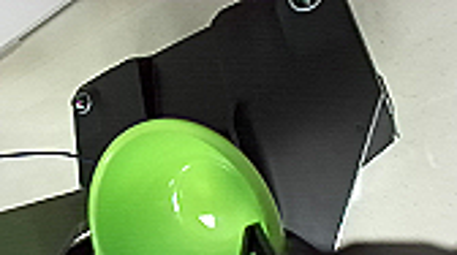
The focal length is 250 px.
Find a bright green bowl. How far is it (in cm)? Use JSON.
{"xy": [180, 193], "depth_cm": 17.8}
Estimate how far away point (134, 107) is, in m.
0.534
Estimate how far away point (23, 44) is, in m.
1.140
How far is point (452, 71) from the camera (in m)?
0.561
